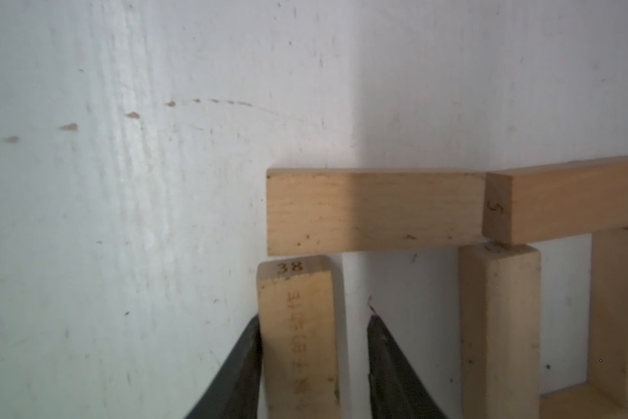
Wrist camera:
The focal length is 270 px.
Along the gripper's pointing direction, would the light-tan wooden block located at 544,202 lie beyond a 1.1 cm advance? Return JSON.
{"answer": true}
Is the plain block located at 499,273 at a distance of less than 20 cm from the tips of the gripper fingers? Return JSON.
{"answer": true}
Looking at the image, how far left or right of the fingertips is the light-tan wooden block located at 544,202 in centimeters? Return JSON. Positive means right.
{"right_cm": 8.5}
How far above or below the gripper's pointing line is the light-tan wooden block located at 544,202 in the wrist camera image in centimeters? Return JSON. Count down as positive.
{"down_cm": -3.8}
